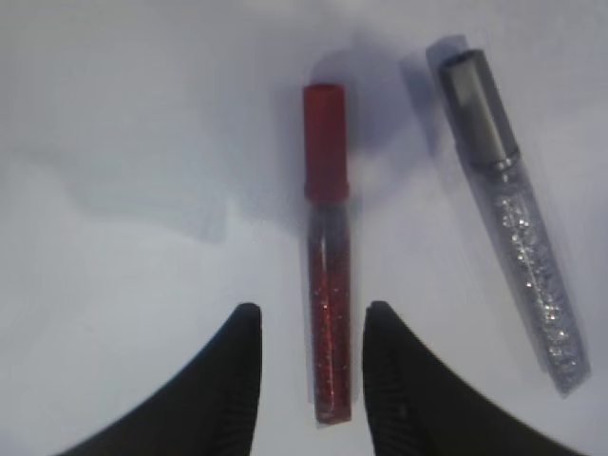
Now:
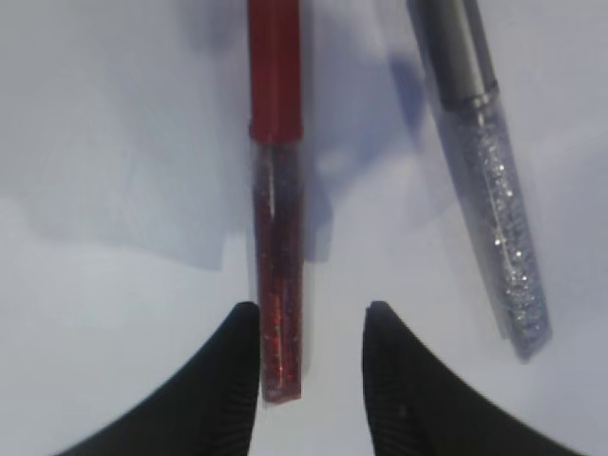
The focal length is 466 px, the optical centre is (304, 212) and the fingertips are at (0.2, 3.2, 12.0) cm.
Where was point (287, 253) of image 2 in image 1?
[337, 294]
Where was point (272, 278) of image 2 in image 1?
[323, 315]
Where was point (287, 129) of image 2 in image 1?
[334, 189]
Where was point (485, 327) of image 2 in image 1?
[525, 361]
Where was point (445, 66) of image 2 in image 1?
[471, 137]
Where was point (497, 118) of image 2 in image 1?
[519, 178]
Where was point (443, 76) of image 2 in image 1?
[470, 145]
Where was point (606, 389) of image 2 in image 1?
out of view
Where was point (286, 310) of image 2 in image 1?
[336, 341]
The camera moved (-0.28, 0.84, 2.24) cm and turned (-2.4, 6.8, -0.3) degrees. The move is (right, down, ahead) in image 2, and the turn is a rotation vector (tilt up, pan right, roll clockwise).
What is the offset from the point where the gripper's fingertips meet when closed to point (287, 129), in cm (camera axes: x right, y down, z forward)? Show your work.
In image 1: (334, 189)
Lens distortion: small
With the camera's turn undone = (334, 189) rotated by (2.4, -6.8, 0.3) degrees = (279, 169)
Shift in y = 169 − 129 = 40 px
Pixels from centre = 169 − 212 = -43 px
Depth = (focal length × move down − pixels from centre × move ahead) / shift = (466 × 0.84 − (-43) × 2.24) / 40 = (391.44 − (-96.32)) / 40 = 487.76 / 40 = 12.2 cm
Right of the camera = (x − centre x) × depth / focal length = (287 − 304) × 12.2 / 466 = -0.4 cm
Down from the camera = (y − centre y) × depth / focal length = (129 − 212) × 12.2 / 466 = -2.2 cm
From the fingertips = (right, down, depth) − fingertips = (-0.4, -2.2, 12.2) − (0.2, 3.2, 12.0) = (-0.6, -5.4, 0.2) cm
Would closing now pinch that exact spot? no
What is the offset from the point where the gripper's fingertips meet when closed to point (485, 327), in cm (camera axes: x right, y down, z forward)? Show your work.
In image 1: (525, 361)
Lens distortion: small
With the camera's turn undone = (525, 361) rotated by (2.4, -6.8, 0.3) degrees = (458, 334)
Shift in x = 458 − 485 = -27 px
Pixels from centre = 458 − 304 = 154 px
Depth = (focal length × move right − pixels from centre × move ahead) / shift = (466 × (-0.28) − 154 × 2.24) / (-27) = (-130.48 − 344.96) / (-27) = -475.44 / (-27) = 17.6 cm
Right of the camera = (x − centre x) × depth / focal length = (485 − 304) × 17.6 / 466 = 6.8 cm
Down from the camera = (y − centre y) × depth / focal length = (327 − 212) × 17.6 / 466 = 4.3 cm
From the fingertips = (right, down, depth) − fingertips = (6.8, 4.3, 17.6) − (0.2, 3.2, 12.0) = (6.6, 1.1, 5.6) cm
Would closing now pinch that exact spot? no
